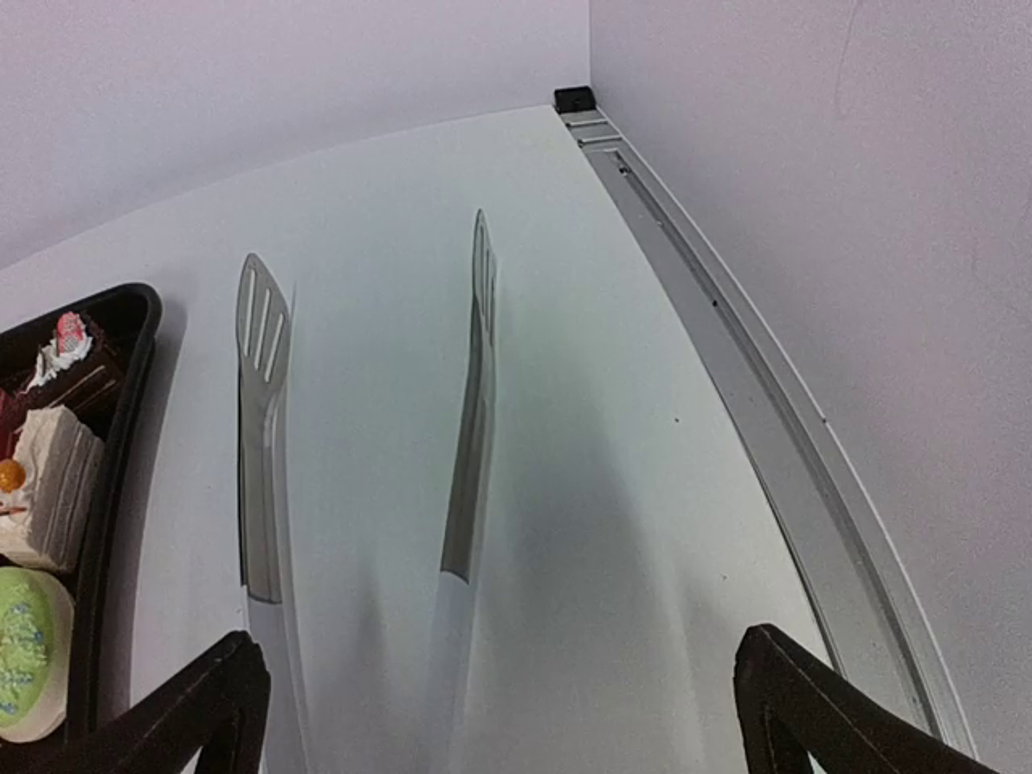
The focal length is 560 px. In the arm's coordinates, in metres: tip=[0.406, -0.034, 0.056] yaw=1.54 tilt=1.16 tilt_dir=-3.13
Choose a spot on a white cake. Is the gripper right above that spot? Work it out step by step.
White cake: at (58, 450)
Going straight down, the gripper lands at: (521, 708)
Error right in the picture ≈ -0.183 m
Error up in the picture ≈ 0.075 m
Picture right, in the arm's axes = (cos(yaw), sin(yaw)) = (cos(1.54), sin(1.54)) = (0.031, 1.000)
Picture up, in the arm's axes = (-sin(yaw), cos(yaw)) = (-1.000, 0.031)
Move = error right * picture right + error up * picture up = -0.183 * (0.031, 1.000) + 0.075 * (-1.000, 0.031) = (-0.081, -0.181) m
Goal = tip + move = (0.406, -0.034) + (-0.081, -0.181) = (0.325, -0.215) m
Distance to move = sqrt((-0.081)^2 + (-0.181)^2) = 0.198 m
Lined up (within 0.02 m)? 0.198 >= 0.02, so no
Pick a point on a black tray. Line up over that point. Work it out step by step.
Black tray: at (126, 310)
Going straight down, the gripper lands at: (521, 708)
Error right in the picture ≈ -0.210 m
Error up in the picture ≈ 0.179 m
Picture right, in the arm's axes = (cos(yaw), sin(yaw)) = (cos(1.54), sin(1.54)) = (0.031, 1.000)
Picture up, in the arm's axes = (-sin(yaw), cos(yaw)) = (-1.000, 0.031)
Move = error right * picture right + error up * picture up = -0.210 * (0.031, 1.000) + 0.179 * (-1.000, 0.031) = (-0.186, -0.204) m
Goal = tip + move = (0.406, -0.034) + (-0.186, -0.204) = (0.220, -0.238) m
Distance to move = sqrt((-0.186)^2 + (-0.204)^2) = 0.276 m
Lined up before moving (within 0.02 m)? 0.276 >= 0.02, so no
